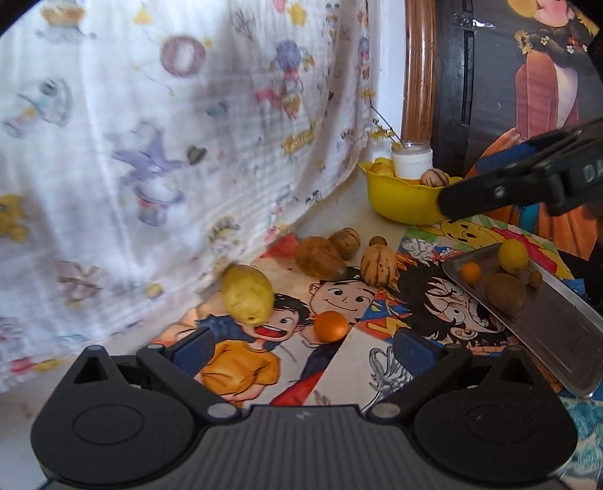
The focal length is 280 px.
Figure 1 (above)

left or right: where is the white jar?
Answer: right
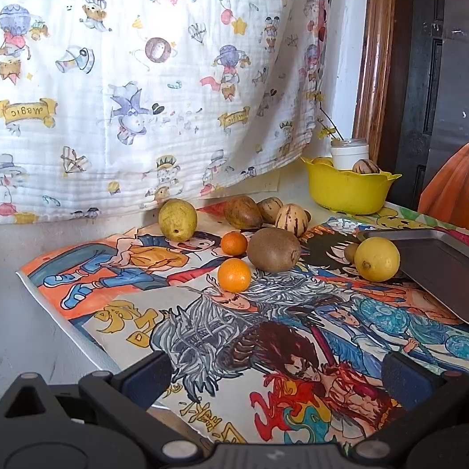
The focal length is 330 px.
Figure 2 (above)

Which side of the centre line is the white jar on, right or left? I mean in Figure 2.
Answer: right
